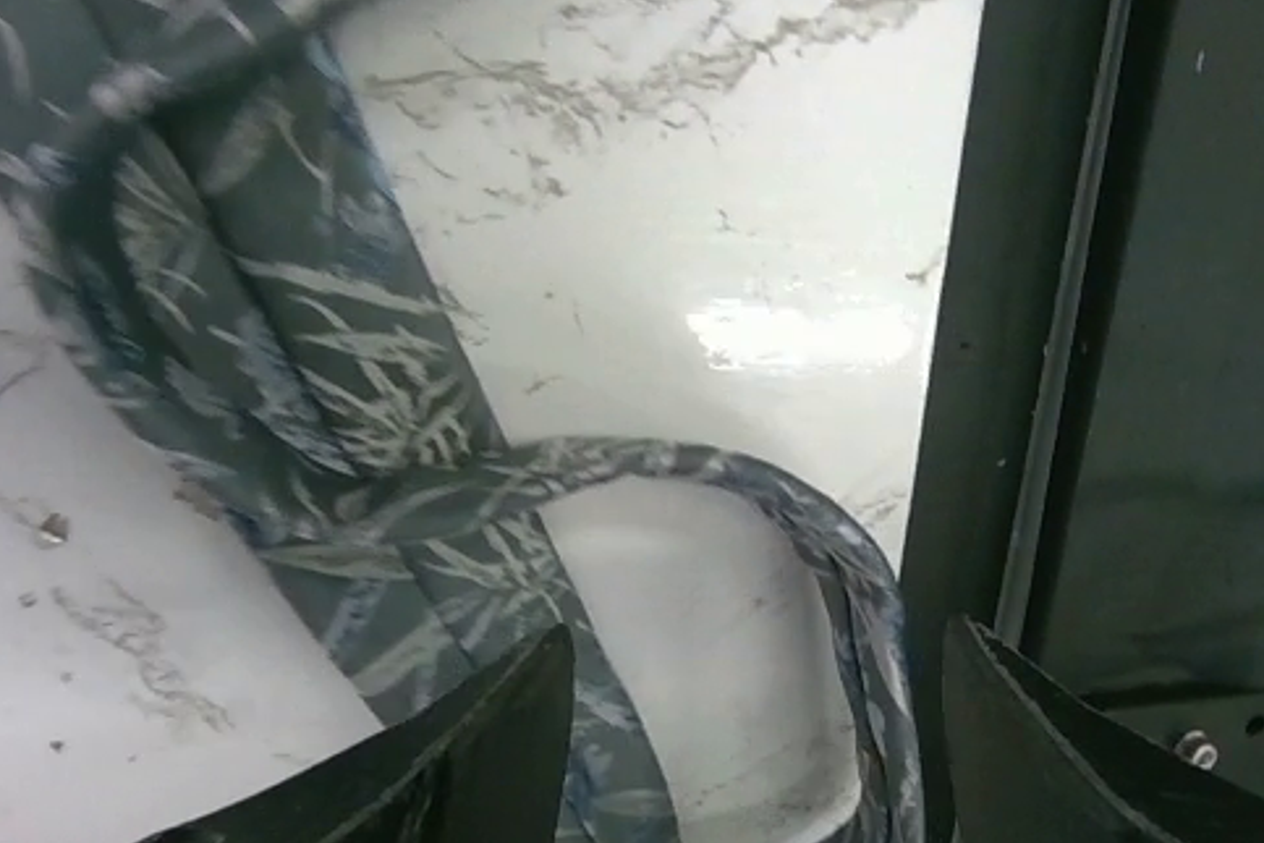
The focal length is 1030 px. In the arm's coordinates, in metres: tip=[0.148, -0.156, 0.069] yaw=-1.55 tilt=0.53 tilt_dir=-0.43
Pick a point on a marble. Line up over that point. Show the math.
Marble: at (666, 121)
Spot straight below the gripper: (678, 485)
Error right in the image ≈ 0.001 m
Error up in the image ≈ 0.069 m
Image right, in the arm's axes = (cos(yaw), sin(yaw)) = (cos(-1.55), sin(-1.55)) = (0.021, -1.000)
Image up, in the arm's axes = (-sin(yaw), cos(yaw)) = (1.000, 0.021)
Move = error right · image right + error up · image up = 0.001 · (0.021, -1.000) + 0.069 · (1.000, 0.021) = (0.069, 0.000) m
New position = tip + move = (0.148, -0.156) + (0.069, 0.000) = (0.217, -0.156) m
Distance to move = √(0.069² + 0.000²) = 0.069 m
Lined up to begin with (within 0.02 m)? 0.069 ≥ 0.02, so no
